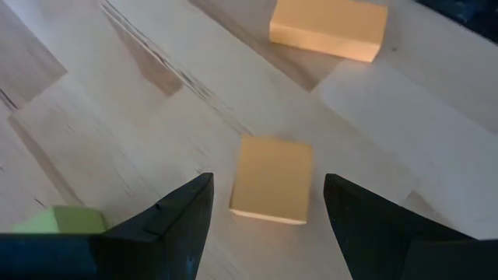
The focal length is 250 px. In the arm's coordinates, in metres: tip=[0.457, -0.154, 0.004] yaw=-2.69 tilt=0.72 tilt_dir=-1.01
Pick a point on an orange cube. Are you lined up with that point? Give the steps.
Orange cube: at (272, 180)
Going straight down, the gripper lands at: (273, 186)
Error right in the picture ≈ 0.000 m
Error up in the picture ≈ 0.000 m
Picture right, in the arm's axes = (cos(yaw), sin(yaw)) = (cos(-2.69), sin(-2.69)) = (-0.900, -0.436)
Picture up, in the arm's axes = (-sin(yaw), cos(yaw)) = (0.436, -0.900)
Move = error right × picture right + error up × picture up = 0.000 × (-0.900, -0.436) + 0.000 × (0.436, -0.900) = (0.000, 0.000) m
New position = tip + move = (0.457, -0.154) + (0.000, 0.000) = (0.457, -0.154) m
Distance to move = √(0.000² + 0.000²) = 0.000 m
Lined up (within 0.02 m)? 0.000 < 0.02, so yes
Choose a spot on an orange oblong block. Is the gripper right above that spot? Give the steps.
Orange oblong block: at (328, 29)
Going straight down, the gripper lands at: (273, 186)
Error right in the picture ≈ 0.032 m
Error up in the picture ≈ 0.084 m
Picture right, in the arm's axes = (cos(yaw), sin(yaw)) = (cos(-2.69), sin(-2.69)) = (-0.900, -0.436)
Picture up, in the arm's axes = (-sin(yaw), cos(yaw)) = (0.436, -0.900)
Move = error right × picture right + error up × picture up = 0.032 × (-0.900, -0.436) + 0.084 × (0.436, -0.900) = (0.008, -0.090) m
New position = tip + move = (0.457, -0.154) + (0.008, -0.090) = (0.465, -0.244) m
Distance to move = √(0.008² + (-0.090)²) = 0.090 m
Lined up (within 0.02 m)? 0.090 ≥ 0.02, so no
